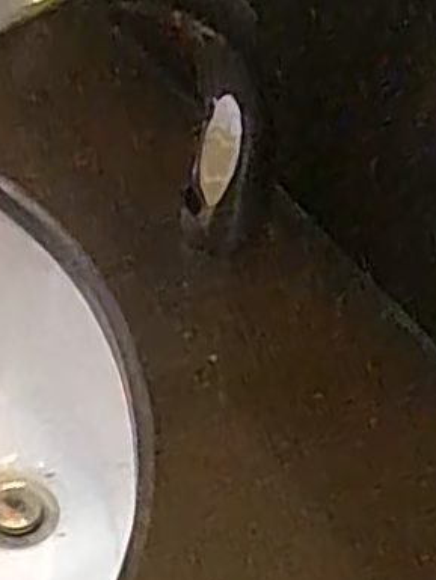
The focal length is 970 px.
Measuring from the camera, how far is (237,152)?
1.686 ft

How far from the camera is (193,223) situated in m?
0.545

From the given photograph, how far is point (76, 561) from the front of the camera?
1.955 feet

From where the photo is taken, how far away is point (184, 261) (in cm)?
56.0

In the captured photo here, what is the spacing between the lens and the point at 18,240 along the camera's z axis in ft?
2.244

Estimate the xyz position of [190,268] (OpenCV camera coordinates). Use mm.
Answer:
(-16, -12, 562)

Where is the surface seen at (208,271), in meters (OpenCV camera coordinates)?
(-0.006, -0.010, 0.559)

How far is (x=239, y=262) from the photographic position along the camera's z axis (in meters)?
0.552

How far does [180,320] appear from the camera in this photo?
22.38 inches

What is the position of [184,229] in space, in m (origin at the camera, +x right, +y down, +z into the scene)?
(-0.019, -0.033, 0.547)

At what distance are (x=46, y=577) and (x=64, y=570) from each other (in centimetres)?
1.2

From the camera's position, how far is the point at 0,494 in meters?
0.645

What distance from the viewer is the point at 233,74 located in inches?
20.32
